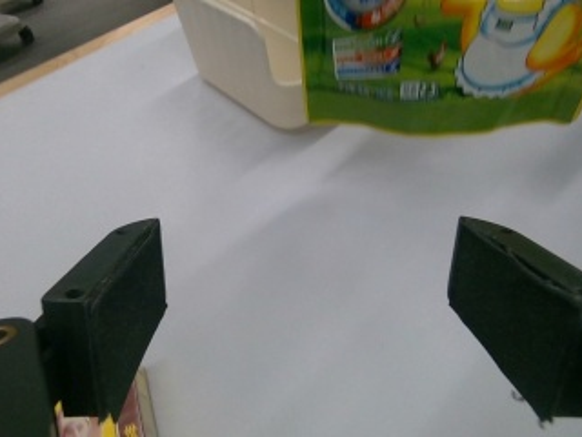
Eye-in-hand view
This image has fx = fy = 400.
Operator: Where along the depth axis is the point at (162, 150), counting from the camera in metres? Tell me briefly.
Robot: Close to 0.305 meters.
Operator: At what distance from the camera does the point at (562, 412) appear in metres? Tell me briefly.
Robot: Maybe 0.071 meters.
Operator: Let me check the distance from the point at (33, 299) to the point at (162, 150). (in metres) Tell me briefly.
Robot: Around 0.139 meters.
Operator: Please tell me whether the point at (110, 279) or the point at (457, 301) is farther from the camera. Tell me briefly.
Robot: Looks like the point at (457, 301).
Operator: Which sits closer to the camera, the point at (519, 51) or the point at (548, 306), in this frame? Tell me briefly.
Robot: The point at (548, 306) is closer to the camera.
Operator: How much is the distance from the point at (110, 279) to the point at (457, 301) in metres? Tell me briefly.
Robot: 0.080 meters or so.
Operator: Could you estimate how far the point at (33, 299) is from the camera in metres? Tell me briefly.
Robot: It's 0.232 meters away.
